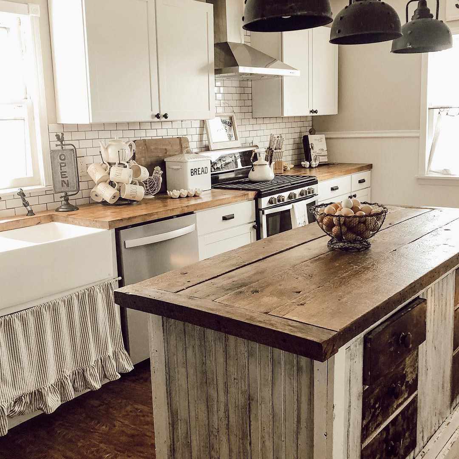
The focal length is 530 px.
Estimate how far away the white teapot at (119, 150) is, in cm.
354.9
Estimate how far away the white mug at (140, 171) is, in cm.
370.1
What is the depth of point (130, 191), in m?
3.56
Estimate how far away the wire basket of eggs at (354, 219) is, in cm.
229.9
